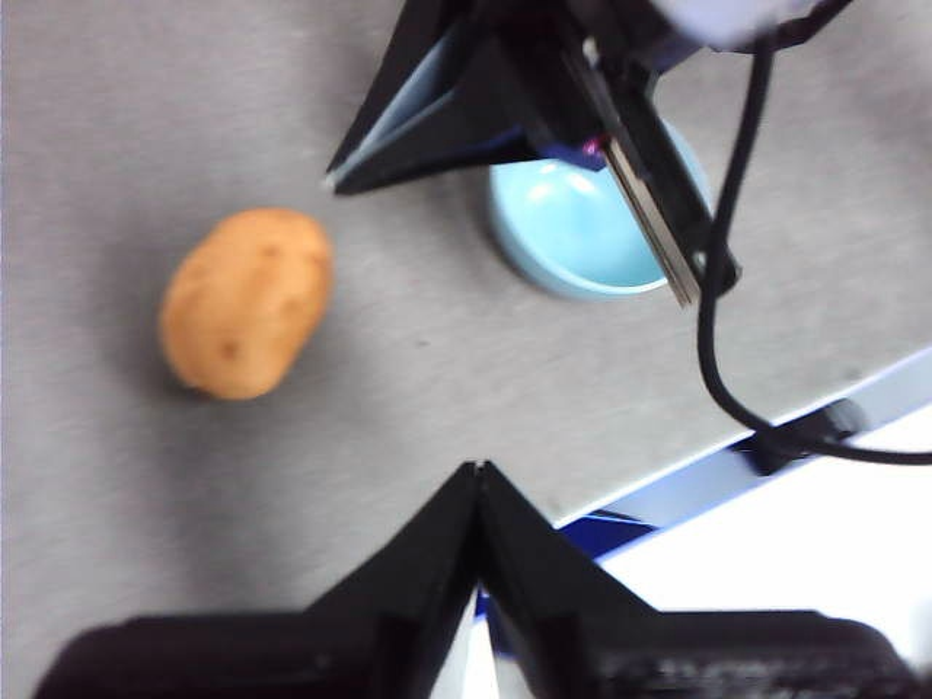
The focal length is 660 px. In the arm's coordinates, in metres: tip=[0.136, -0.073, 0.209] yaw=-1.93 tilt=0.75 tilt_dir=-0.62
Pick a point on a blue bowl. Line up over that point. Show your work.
Blue bowl: at (583, 235)
Where the gripper would land: (379, 564)
Gap right in the image ~ 0.113 m
Gap up in the image ~ 0.189 m
Image right, in the arm's axes = (cos(yaw), sin(yaw)) = (cos(-1.93), sin(-1.93)) = (-0.352, -0.936)
Image up, in the arm's axes = (-sin(yaw), cos(yaw)) = (0.936, -0.352)
Move = gap right * image right + gap up * image up = 0.113 * (-0.352, -0.936) + 0.189 * (0.936, -0.352) = (0.137, -0.172) m
Goal = tip + move = (0.136, -0.073) + (0.137, -0.172) = (0.273, -0.245) m
Distance to move = sqrt(0.137**2 + (-0.172)**2) = 0.220 m
Lined up before moving (within 0.02 m)? 0.220 >= 0.02, so no
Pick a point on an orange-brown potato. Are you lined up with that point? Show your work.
Orange-brown potato: at (245, 302)
Where the gripper would land: (379, 564)
Gap right in the image ~ -0.065 m
Gap up in the image ~ 0.100 m
Image right, in the arm's axes = (cos(yaw), sin(yaw)) = (cos(-1.93), sin(-1.93)) = (-0.352, -0.936)
Image up, in the arm's axes = (-sin(yaw), cos(yaw)) = (0.936, -0.352)
Move = gap right * image right + gap up * image up = -0.065 * (-0.352, -0.936) + 0.100 * (0.936, -0.352) = (0.116, 0.026) m
Goal = tip + move = (0.136, -0.073) + (0.116, 0.026) = (0.252, -0.047) m
Distance to move = sqrt(0.116**2 + 0.026**2) = 0.119 m
Lined up (within 0.02 m)? 0.119 >= 0.02, so no
